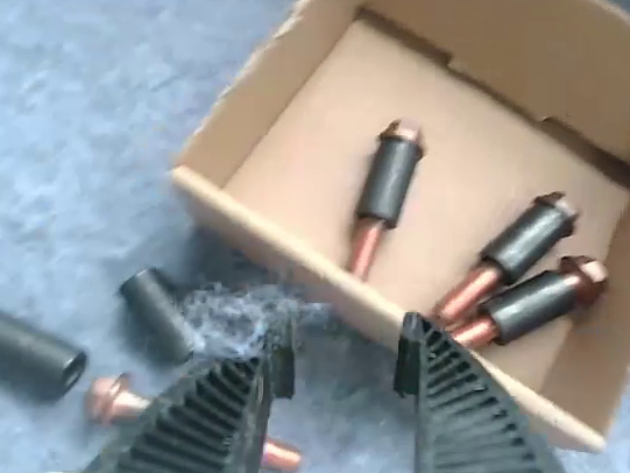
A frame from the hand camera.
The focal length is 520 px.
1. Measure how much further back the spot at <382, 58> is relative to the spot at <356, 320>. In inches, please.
around 2.0 in
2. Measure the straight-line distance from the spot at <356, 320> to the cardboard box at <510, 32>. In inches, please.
around 5.4 in
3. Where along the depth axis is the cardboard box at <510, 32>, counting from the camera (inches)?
around 8.5 in
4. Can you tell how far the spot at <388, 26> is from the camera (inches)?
around 9.7 in
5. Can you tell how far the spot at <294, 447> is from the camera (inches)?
around 7.5 in
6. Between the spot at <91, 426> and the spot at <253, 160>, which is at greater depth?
the spot at <253, 160>
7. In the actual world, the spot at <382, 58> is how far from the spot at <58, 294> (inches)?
around 6.6 in
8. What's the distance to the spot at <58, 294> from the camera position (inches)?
around 7.9 in
